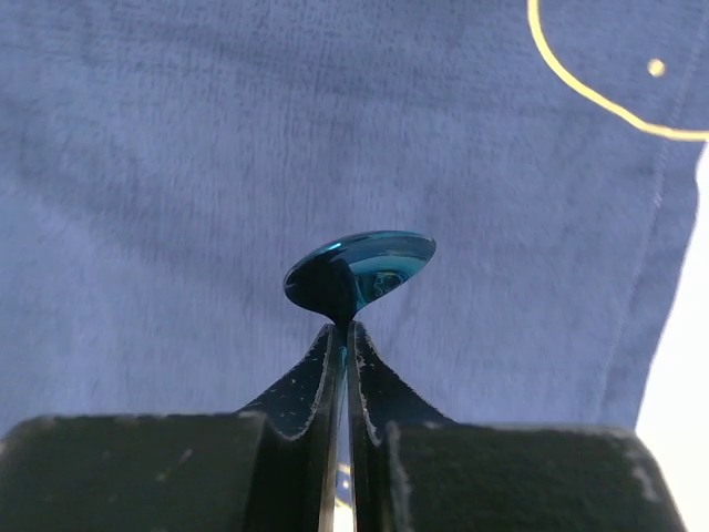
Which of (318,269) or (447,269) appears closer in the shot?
(318,269)

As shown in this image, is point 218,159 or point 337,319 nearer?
point 337,319

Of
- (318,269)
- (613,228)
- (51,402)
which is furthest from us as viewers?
(51,402)

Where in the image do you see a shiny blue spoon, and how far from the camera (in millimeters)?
[360, 269], 121 millimeters

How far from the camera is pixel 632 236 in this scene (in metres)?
0.211

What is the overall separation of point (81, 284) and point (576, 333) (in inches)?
9.89

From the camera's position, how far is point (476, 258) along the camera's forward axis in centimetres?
21.2

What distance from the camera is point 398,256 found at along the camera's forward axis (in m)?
0.121

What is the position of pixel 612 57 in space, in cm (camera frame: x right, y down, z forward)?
(11.3, -9.3, 18.8)

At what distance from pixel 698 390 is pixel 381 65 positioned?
0.245 m

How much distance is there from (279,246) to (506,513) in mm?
186

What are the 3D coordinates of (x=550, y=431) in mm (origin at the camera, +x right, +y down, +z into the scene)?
(15, 12, 33)

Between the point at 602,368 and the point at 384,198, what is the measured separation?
14.9 cm

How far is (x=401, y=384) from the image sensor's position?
0.092 meters

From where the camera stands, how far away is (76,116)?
0.187m

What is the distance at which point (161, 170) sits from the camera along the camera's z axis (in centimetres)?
19.4

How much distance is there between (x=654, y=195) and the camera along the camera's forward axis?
0.206 meters

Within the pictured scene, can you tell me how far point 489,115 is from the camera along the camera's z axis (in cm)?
19.3
